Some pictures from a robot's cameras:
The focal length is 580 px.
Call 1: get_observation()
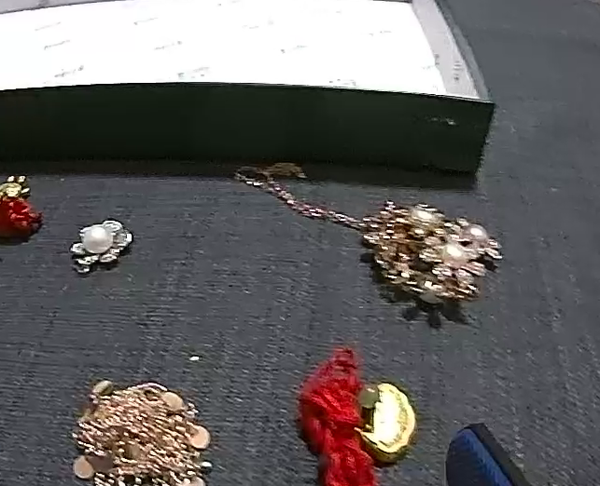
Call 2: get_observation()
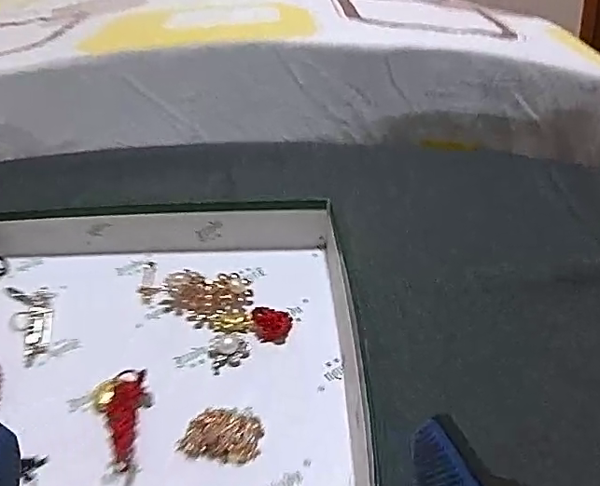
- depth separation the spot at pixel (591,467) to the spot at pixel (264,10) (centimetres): 43
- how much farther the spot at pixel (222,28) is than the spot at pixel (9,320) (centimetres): 27
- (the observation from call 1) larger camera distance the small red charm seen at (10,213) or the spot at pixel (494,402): small red charm seen at (10,213)
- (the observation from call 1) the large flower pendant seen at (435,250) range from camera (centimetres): 18
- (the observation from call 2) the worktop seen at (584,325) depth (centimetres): 31
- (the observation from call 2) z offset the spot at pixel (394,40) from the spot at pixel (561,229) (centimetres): 13
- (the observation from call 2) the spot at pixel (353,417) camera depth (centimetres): 25
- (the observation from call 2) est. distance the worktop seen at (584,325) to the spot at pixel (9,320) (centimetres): 35
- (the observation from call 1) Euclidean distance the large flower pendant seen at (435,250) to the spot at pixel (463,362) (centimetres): 4
